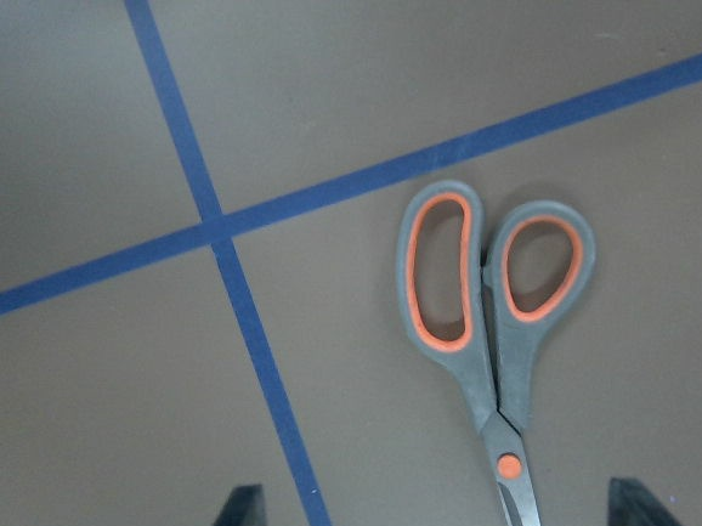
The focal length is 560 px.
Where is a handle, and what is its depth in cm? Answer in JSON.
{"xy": [463, 355], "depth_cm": 22.8}
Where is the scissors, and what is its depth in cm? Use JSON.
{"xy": [498, 400], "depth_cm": 23.5}
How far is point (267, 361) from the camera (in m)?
0.249
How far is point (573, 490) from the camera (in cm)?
24.2
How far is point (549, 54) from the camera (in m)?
0.221
